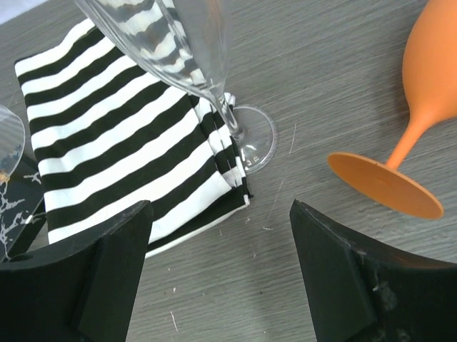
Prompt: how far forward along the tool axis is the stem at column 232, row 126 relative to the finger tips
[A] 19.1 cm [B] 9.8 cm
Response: B

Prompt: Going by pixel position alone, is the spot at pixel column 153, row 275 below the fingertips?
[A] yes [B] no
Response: A

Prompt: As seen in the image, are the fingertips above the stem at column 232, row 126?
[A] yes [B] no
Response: B

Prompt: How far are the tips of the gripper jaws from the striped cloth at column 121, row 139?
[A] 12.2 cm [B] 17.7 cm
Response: B

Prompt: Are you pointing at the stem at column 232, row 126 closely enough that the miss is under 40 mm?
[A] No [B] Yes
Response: B

